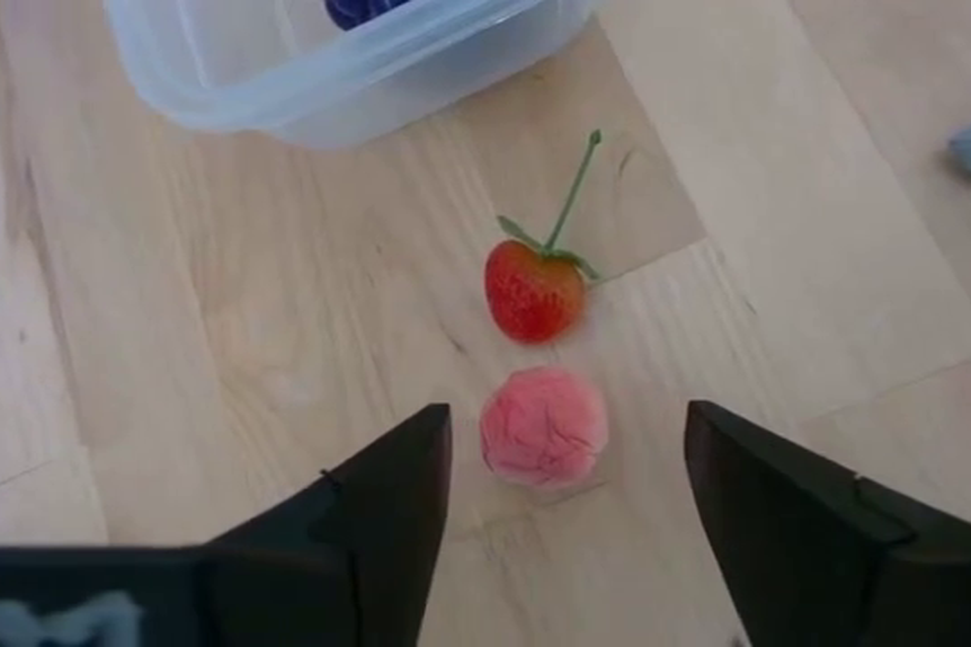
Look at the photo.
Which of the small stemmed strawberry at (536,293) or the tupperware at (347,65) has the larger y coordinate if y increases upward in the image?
the tupperware
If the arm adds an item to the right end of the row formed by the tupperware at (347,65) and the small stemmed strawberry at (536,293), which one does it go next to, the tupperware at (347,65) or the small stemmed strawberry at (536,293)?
the small stemmed strawberry
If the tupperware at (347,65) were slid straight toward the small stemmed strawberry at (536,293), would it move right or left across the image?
right
